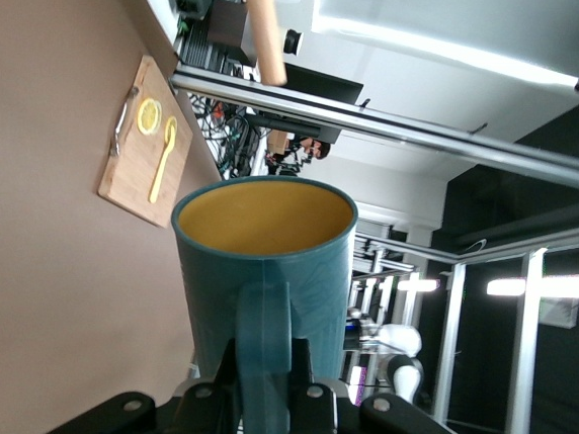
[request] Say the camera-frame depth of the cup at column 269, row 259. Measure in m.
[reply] 0.142
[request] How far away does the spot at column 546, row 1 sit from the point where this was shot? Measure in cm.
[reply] 230.3
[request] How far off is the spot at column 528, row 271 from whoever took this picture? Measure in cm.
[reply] 131.4
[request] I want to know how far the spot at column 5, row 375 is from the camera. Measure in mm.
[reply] 475
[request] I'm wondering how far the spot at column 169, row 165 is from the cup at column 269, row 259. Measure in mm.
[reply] 744
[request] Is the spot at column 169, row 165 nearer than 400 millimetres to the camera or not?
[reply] No
